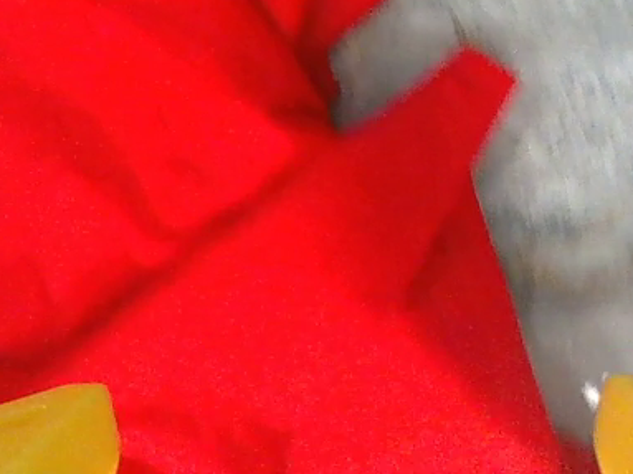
How far across, left or right, is the t-shirt at (116, 132) from the jaws (millimeters)?
71 mm left.
if the hand moves 220 mm straight ahead, does it still fall short of the t-shirt at (116, 132)
Write 1 for yes and 0 for no.
0
